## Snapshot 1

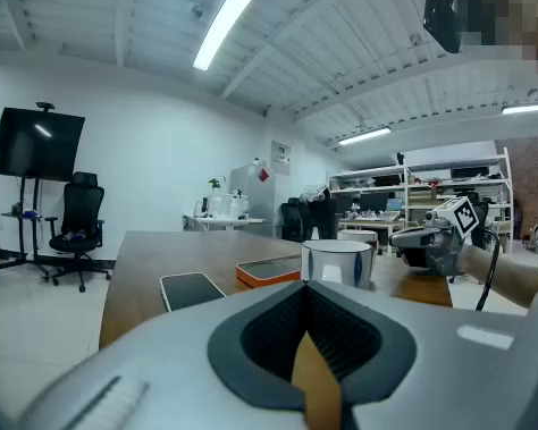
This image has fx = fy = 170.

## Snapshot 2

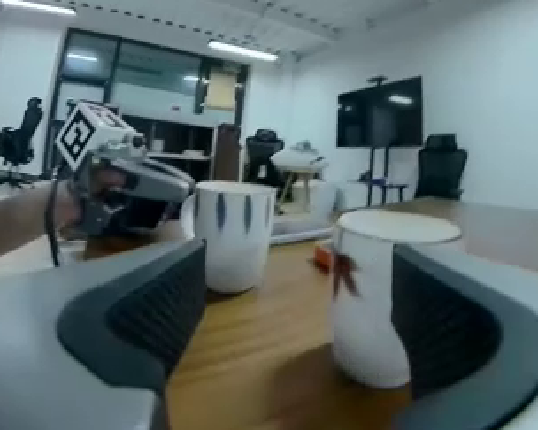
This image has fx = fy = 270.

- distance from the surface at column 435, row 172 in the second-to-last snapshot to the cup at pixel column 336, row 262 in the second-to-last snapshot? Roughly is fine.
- 15 feet or so.
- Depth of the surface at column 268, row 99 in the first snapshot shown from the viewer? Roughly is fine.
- Its depth is about 9 feet.
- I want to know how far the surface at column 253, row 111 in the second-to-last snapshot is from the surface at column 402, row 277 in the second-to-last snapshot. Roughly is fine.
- Just about 11 feet.
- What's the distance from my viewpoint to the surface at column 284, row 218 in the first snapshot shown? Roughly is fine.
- 10 feet, roughly.
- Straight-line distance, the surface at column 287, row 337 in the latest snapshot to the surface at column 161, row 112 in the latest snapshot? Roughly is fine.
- Somewhere around 7 feet.
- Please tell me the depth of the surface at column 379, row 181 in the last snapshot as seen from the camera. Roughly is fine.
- Somewhere near 9 feet.
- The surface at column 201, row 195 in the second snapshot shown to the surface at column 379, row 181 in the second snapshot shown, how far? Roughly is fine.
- About 10 feet, straight-line.
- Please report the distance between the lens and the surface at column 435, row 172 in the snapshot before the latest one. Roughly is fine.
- Close to 9 feet.
